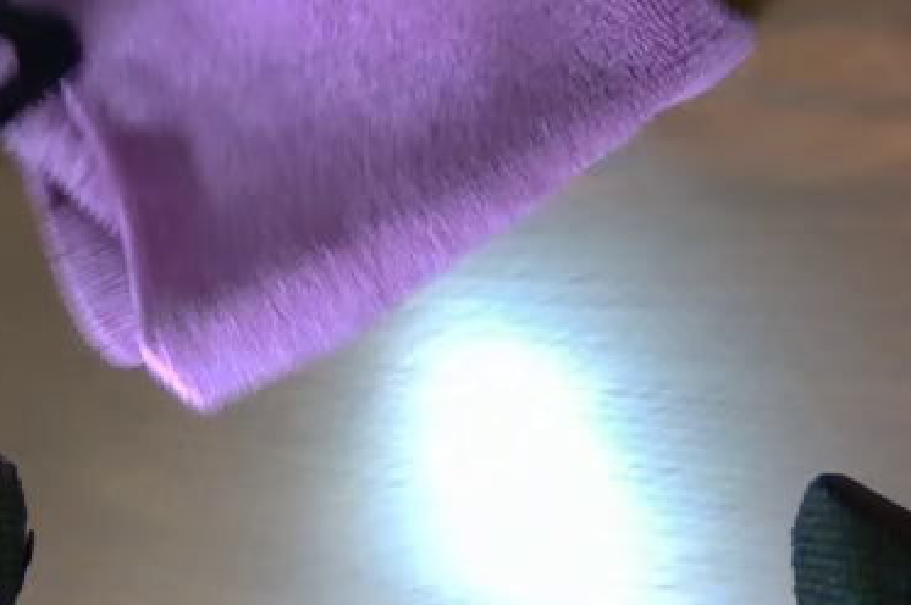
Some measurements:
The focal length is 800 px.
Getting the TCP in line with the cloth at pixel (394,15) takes 0 centimetres left and 4 centimetres up.
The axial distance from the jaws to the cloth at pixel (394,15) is 11 centimetres.
